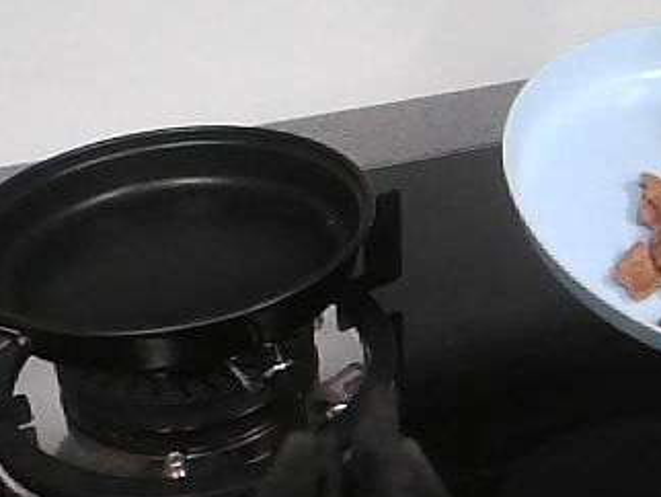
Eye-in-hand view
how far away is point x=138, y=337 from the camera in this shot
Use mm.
332
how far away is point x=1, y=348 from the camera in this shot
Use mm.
387
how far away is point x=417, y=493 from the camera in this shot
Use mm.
91
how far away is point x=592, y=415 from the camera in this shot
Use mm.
410
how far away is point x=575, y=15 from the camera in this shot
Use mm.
727
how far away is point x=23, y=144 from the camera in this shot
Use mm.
650
